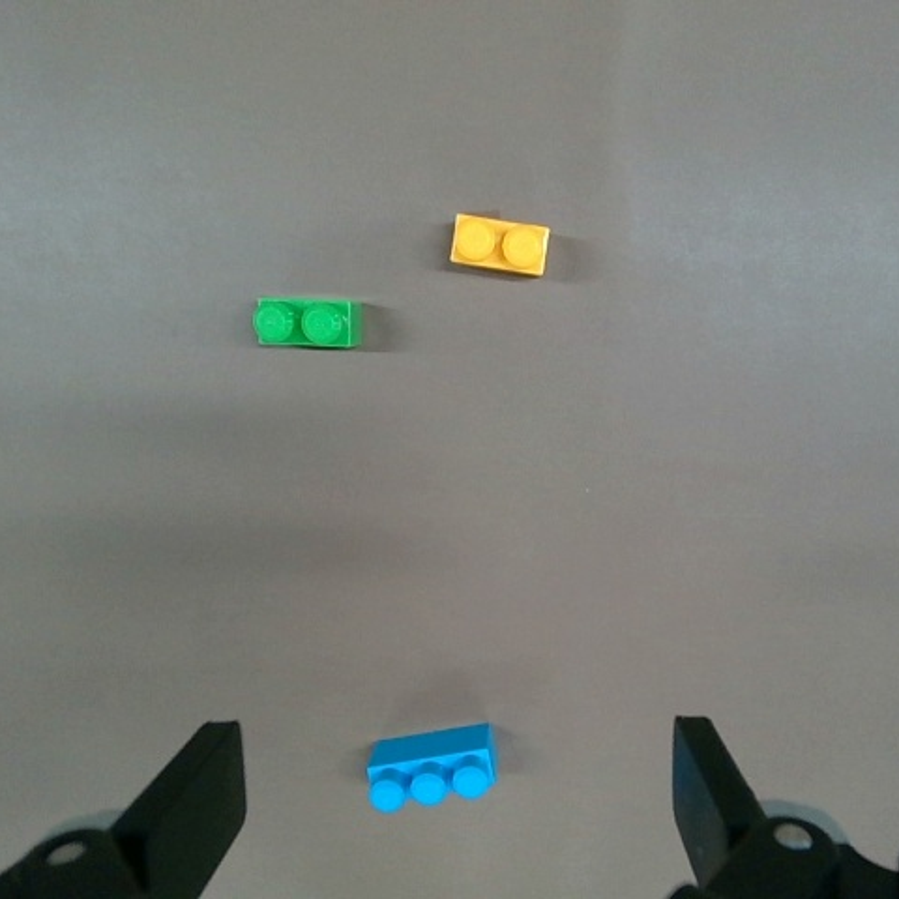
Lateral offset, tool tip to the block seen at (420, 766)? Answer: Left by 2.3 in
How far does the hand have to reach forward to get level with the block seen at (420, 766)? Answer: About 14.6 in
How far apart are the jaw tips and the green brick? Answer: About 14.7 in
Up or down from the gripper's aim in the wrist cam: how far to the block seen at (420, 766)? Answer: Down by 8.2 in
